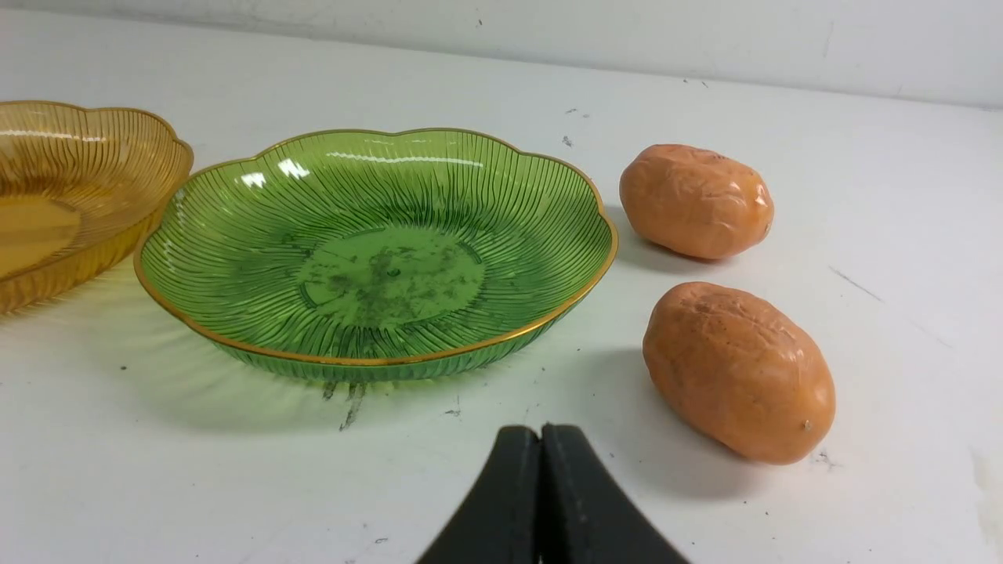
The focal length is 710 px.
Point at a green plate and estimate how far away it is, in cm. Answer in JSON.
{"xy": [234, 236], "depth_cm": 41.2}
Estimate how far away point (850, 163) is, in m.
0.57
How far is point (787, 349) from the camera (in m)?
0.28
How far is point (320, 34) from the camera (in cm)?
77.0
